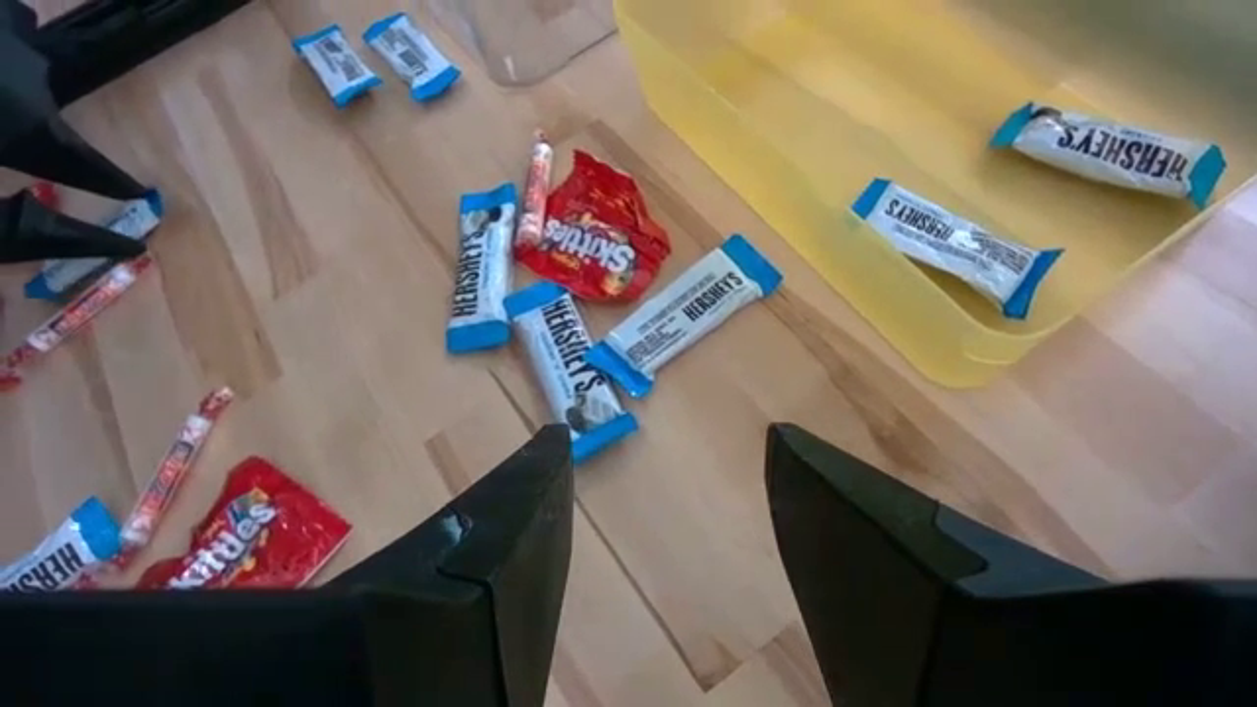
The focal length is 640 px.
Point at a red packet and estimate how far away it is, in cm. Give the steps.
Position in the image: (603, 248)
Edge pixels: (567, 288), (635, 182)
Apparent span = sqrt((635 - 567)^2 + (288 - 182)^2) = 126 px
Actual span ≈ 6.6 cm
Distance = focal length * actual span / apparent span = 640 * 6.6 / 126 = 33.5 cm
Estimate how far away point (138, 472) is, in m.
0.315
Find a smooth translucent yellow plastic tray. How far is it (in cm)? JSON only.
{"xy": [827, 95], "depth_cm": 34.7}
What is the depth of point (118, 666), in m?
0.036
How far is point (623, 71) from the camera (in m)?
0.383
